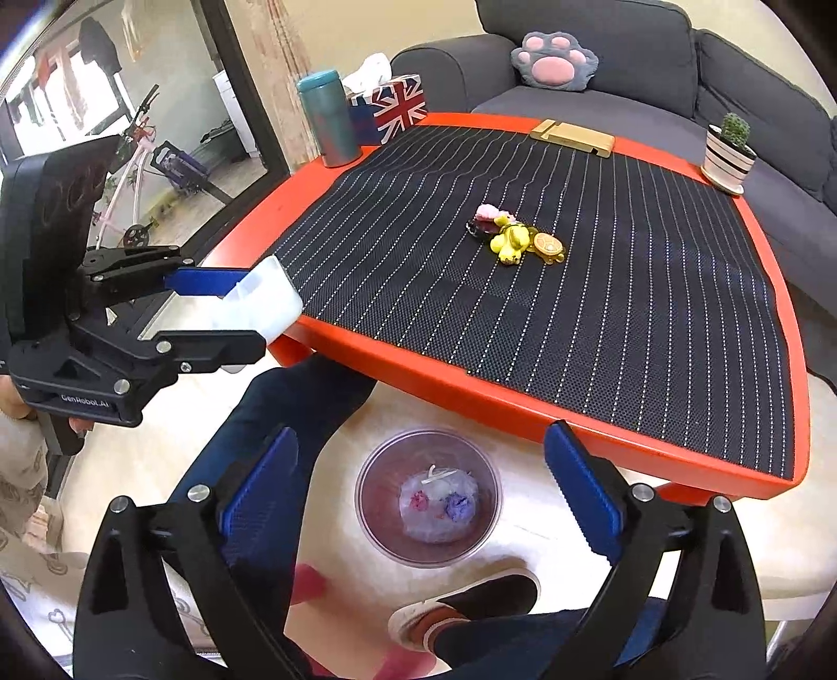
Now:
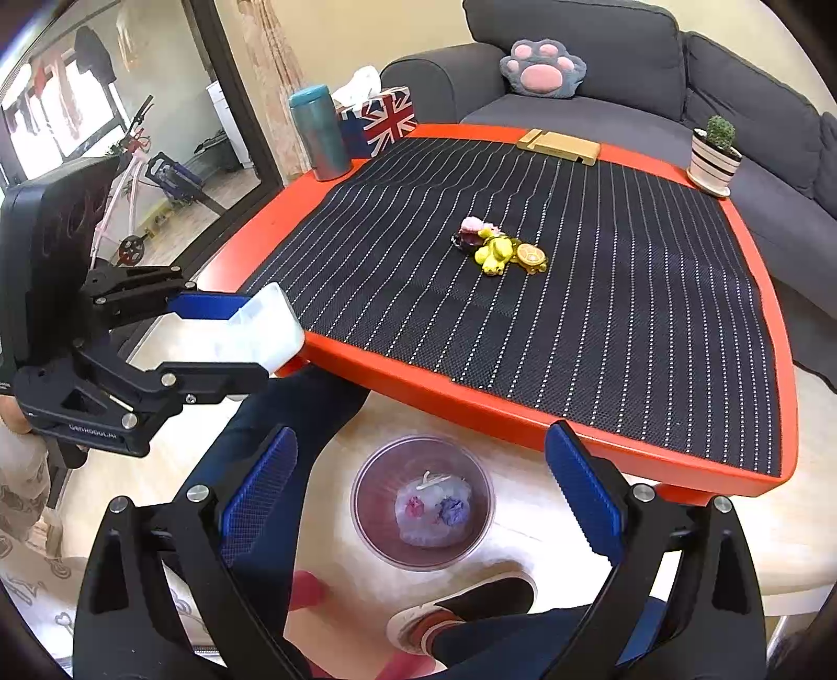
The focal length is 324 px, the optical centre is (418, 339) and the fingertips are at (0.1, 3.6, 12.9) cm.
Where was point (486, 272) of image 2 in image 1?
[502, 261]
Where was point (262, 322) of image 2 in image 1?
[261, 295]
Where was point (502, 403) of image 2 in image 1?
[518, 397]
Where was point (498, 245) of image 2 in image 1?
[515, 233]
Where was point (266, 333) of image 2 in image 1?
[264, 305]
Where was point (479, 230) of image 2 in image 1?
[495, 217]
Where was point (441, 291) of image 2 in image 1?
[455, 279]
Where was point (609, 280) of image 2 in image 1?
[627, 273]
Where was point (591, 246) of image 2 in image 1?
[608, 238]
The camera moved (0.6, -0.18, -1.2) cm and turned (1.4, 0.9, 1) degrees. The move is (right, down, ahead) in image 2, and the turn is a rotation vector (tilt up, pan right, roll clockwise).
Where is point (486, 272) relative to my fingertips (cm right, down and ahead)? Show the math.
Match in image 1: (502, 261)
Lens distortion: small
With the camera's turn undone = (502, 261) rotated by (-1.4, -0.9, -1) degrees = (495, 268)
Disparity in x = 495 - 486 = 9 px, too small to triangulate
Depth ~ 27.0 cm
Right of the camera ~ 5.9 cm
Down from the camera ~ -5.7 cm
Offset = (right, down, depth) - fingertips = (5.9, -5.7, 27.0) - (0.1, 3.6, 12.9) = (5.8, -9.3, 14.1) cm
Would the fingertips close on that exact spot? no
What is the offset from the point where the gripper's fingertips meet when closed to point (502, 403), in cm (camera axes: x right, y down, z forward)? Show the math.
Match in image 1: (518, 397)
Lens distortion: too large to triangulate
Depth ~ 20.6 cm
Right of the camera ~ 5.6 cm
Down from the camera ~ 4.3 cm
Offset = (right, down, depth) - fingertips = (5.6, 4.3, 20.6) - (0.1, 3.6, 12.9) = (5.5, 0.7, 7.7) cm
Would the fingertips close on that exact spot? no
